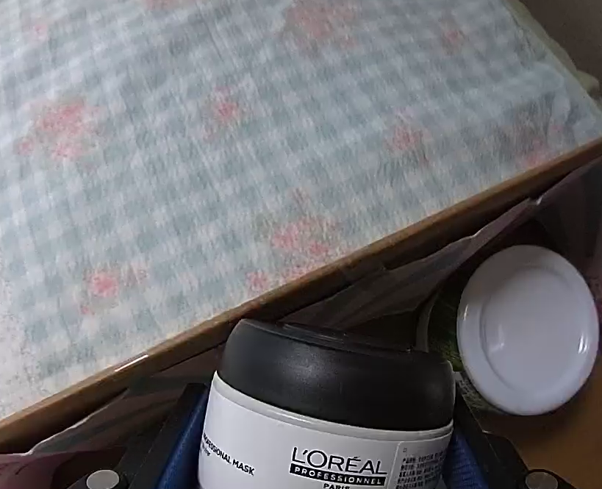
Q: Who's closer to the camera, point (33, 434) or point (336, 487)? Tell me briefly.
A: Out of point (33, 434) and point (336, 487), closest to the camera is point (336, 487).
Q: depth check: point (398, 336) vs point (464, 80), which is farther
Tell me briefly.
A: Between point (398, 336) and point (464, 80), the object deeper in the scene is point (464, 80).
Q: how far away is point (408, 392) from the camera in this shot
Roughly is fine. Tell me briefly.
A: Point (408, 392) lies at roughly 0.08 m from the camera.
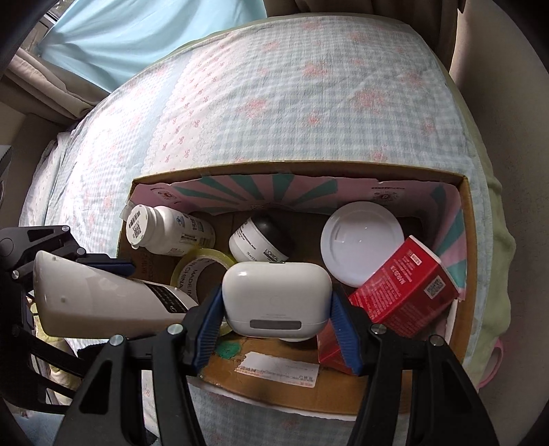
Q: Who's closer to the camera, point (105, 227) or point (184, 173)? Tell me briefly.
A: Out of point (105, 227) and point (184, 173), closest to the camera is point (184, 173).
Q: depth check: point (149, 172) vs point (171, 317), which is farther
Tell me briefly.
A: Between point (149, 172) and point (171, 317), the object deeper in the scene is point (149, 172).
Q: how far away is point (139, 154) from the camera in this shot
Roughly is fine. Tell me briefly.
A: Point (139, 154) lies at roughly 0.35 m from the camera.
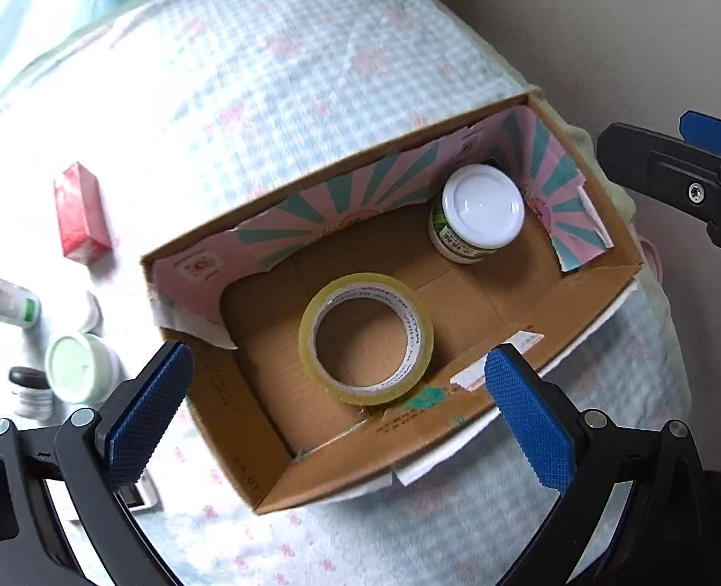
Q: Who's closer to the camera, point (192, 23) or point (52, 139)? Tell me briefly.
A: Out of point (192, 23) and point (52, 139), closest to the camera is point (52, 139).
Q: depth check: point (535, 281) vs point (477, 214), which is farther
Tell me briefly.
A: Between point (535, 281) and point (477, 214), the object deeper in the scene is point (535, 281).
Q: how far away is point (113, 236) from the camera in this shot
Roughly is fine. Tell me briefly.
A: Point (113, 236) lies at roughly 0.30 m from the camera.
